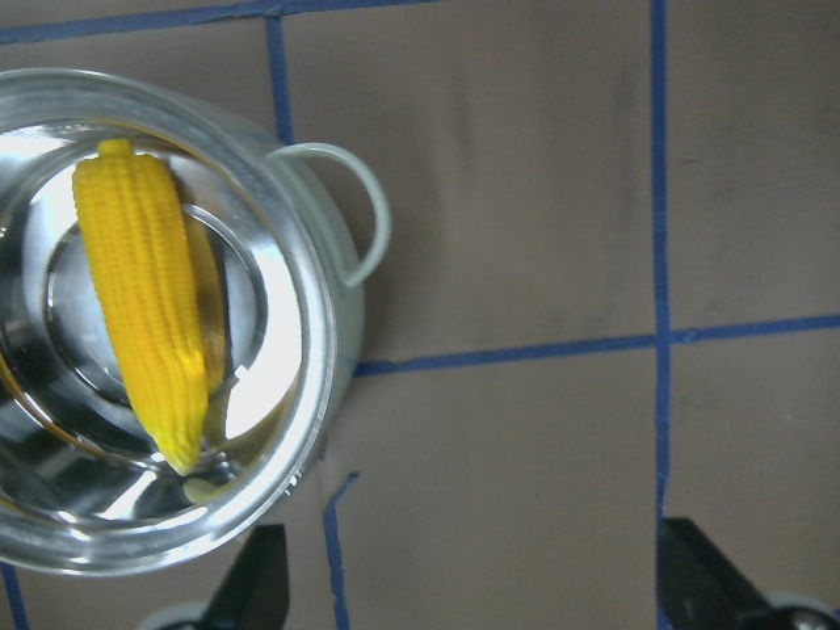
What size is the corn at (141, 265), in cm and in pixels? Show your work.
True size: about 18.0 cm
Edges: (111, 139), (191, 468)
Size in pixels = sqrt((191 - 111)^2 + (468 - 139)^2) = 339 px
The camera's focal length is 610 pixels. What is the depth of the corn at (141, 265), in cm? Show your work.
Distance = focal length * true size / size in pixels = 610 * 18.0 / 339 = 32.4 cm
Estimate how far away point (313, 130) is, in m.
0.39
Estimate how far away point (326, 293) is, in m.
0.28
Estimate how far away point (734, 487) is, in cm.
44.5
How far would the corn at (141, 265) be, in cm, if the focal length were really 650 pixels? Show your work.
Distance = focal length * true size / size in pixels = 650 * 18.0 / 339 = 34.5 cm
